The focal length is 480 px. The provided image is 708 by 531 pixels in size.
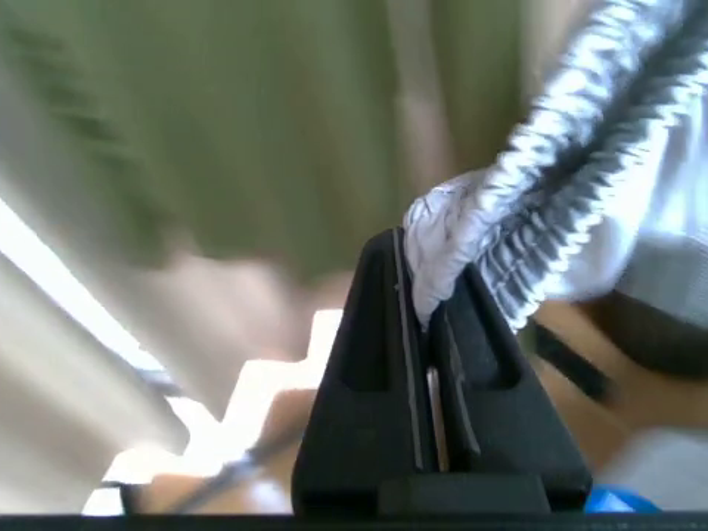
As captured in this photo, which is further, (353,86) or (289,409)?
(289,409)

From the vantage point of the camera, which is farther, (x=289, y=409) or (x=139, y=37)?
(x=289, y=409)

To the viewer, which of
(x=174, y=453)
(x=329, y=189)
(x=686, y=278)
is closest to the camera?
(x=329, y=189)

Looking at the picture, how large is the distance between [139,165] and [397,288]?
0.49 metres

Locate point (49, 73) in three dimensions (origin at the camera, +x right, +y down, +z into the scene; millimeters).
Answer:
(-273, -173, 443)

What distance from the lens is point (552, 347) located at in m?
0.89

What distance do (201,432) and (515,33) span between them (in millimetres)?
798

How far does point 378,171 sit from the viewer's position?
1.280 feet

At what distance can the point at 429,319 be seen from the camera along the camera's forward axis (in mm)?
95

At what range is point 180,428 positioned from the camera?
806 mm

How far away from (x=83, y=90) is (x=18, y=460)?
544 millimetres

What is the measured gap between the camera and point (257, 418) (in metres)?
0.89

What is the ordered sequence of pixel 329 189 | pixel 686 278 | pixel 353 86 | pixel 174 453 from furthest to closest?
pixel 174 453 → pixel 686 278 → pixel 329 189 → pixel 353 86

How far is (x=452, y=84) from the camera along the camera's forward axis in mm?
304

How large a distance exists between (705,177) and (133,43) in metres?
0.57

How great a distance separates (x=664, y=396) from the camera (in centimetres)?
79.8

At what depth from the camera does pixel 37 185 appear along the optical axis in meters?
0.50

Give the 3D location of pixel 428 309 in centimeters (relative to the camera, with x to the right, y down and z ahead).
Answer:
(1.4, 0.8, 9.5)

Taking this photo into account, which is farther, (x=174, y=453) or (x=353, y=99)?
(x=174, y=453)

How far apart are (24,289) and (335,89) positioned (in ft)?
1.43

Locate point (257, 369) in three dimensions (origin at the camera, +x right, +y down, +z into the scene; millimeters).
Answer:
(-178, 190, 897)

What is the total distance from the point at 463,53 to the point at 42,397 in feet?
2.41

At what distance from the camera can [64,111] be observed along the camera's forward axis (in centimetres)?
47.3
